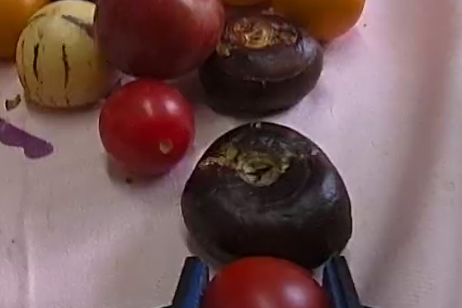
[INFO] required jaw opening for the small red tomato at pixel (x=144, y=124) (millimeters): 27
